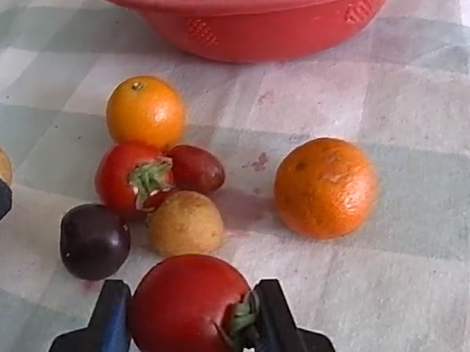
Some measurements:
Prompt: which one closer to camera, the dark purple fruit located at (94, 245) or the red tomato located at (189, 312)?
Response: red tomato

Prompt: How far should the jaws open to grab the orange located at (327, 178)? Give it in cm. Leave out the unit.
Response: 3.7

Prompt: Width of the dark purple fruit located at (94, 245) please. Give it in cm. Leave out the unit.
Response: 2.7

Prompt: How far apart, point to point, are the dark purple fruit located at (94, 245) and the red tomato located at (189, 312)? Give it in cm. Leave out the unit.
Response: 7.5

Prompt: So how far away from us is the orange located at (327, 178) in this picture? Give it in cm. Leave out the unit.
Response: 15.7

